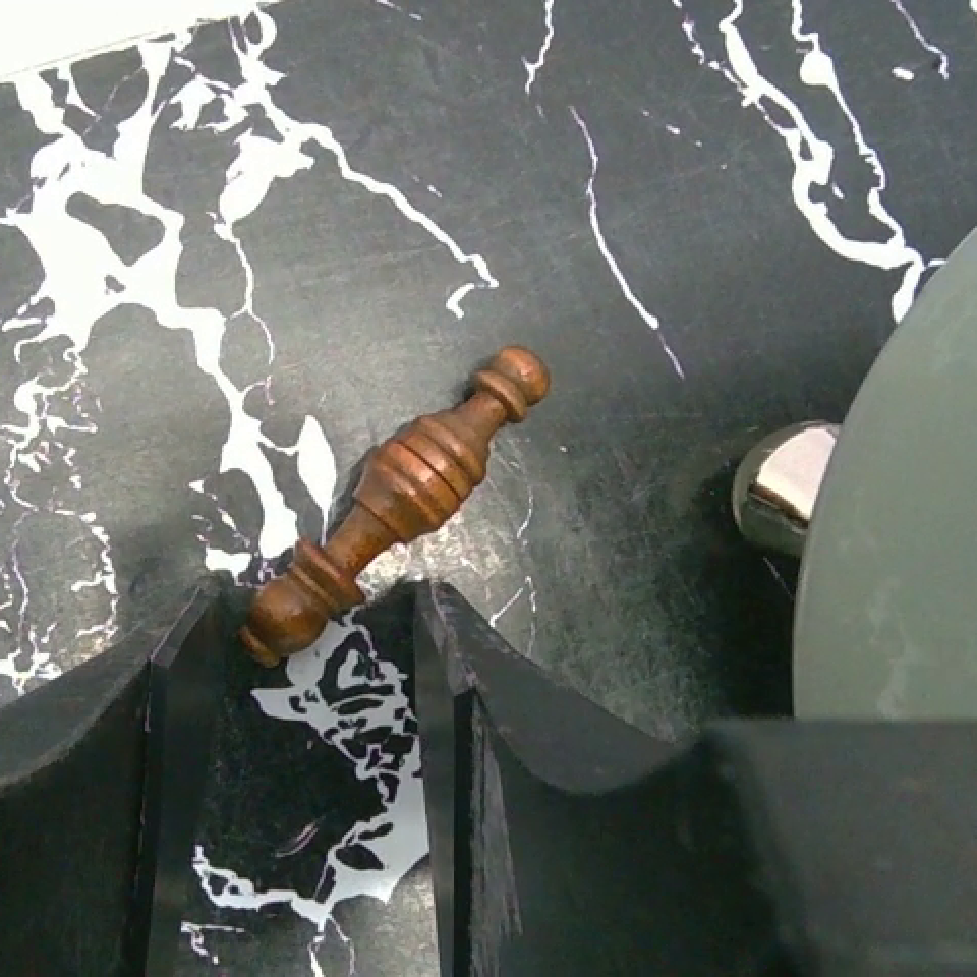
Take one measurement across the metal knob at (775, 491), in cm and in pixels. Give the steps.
Physical size ≈ 2.1 cm
Edge pixels: (759, 545), (795, 424)
Size in pixels = √((795 - 759)² + (545 - 424)²) = 126 px
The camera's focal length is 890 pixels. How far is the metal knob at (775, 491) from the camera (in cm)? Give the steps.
Depth = focal length · physical size / size in pixels = 890 · 2.1 / 126 = 14.8 cm
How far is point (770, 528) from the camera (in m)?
0.15
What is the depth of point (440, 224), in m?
0.16
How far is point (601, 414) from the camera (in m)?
0.16
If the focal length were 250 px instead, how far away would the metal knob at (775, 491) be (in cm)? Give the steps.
Depth = focal length · physical size / size in pixels = 250 · 2.1 / 126 = 4.2 cm
